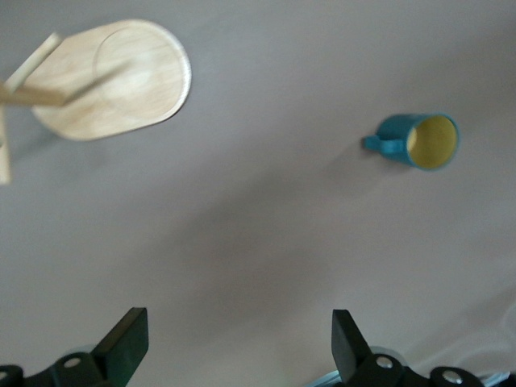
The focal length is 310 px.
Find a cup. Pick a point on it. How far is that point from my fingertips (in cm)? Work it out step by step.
Where the fingertips would meet: at (240, 315), depth ~ 16.4 cm
Cup: at (422, 141), depth ~ 48.1 cm
Forward = object depth - fingertip depth = 48.1 - 16.4 = 31.7 cm
Right of the fingertips ~ 26.1 cm
Down from the fingertips ~ -14.8 cm
Distance = sqrt(forward**2 + right**2 + down**2) = sqrt(31.7**2 + 26.1**2 + (-14.8)**2) = 43.6 cm
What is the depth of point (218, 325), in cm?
55.7
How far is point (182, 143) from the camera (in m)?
0.467
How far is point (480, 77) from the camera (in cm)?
51.4
